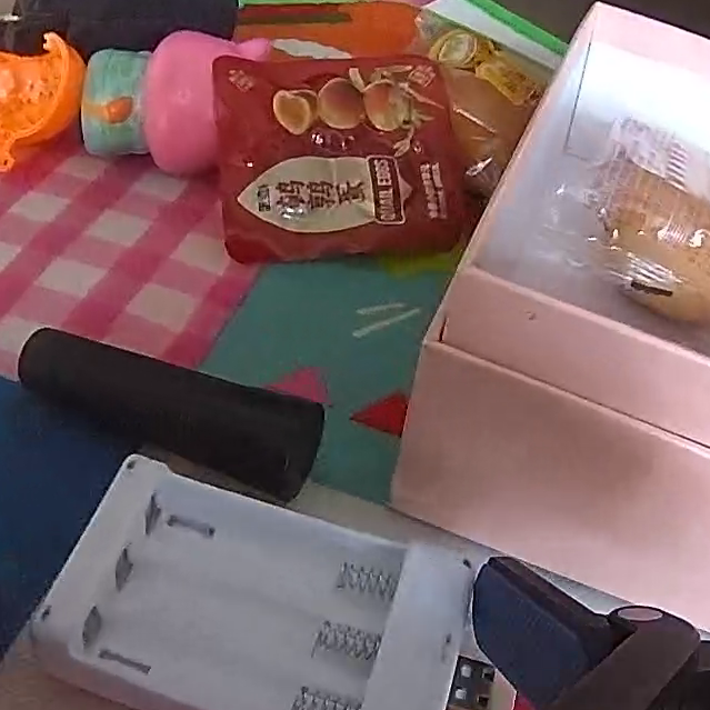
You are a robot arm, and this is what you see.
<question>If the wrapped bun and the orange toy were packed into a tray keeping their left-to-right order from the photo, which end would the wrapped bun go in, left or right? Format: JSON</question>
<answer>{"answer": "right"}</answer>
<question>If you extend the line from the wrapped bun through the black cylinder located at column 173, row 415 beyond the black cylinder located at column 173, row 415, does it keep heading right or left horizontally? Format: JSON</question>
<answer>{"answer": "left"}</answer>
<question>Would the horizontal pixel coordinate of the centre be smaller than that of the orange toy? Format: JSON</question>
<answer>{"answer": "no"}</answer>
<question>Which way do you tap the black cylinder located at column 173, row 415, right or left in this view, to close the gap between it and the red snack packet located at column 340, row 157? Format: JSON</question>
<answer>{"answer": "right"}</answer>
